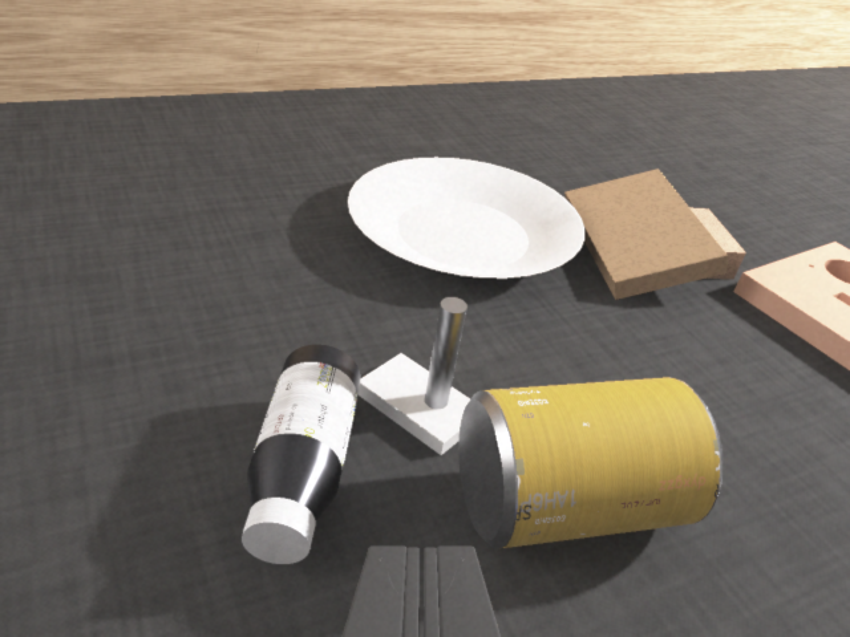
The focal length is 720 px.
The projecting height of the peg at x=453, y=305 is 6.9 cm.
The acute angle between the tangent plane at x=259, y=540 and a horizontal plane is 90°.
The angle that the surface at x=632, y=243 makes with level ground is 19°.
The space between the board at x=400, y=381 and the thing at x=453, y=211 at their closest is 8.0 cm.
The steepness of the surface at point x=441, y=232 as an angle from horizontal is 0°.
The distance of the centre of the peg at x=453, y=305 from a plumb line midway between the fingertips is 23.8 cm.
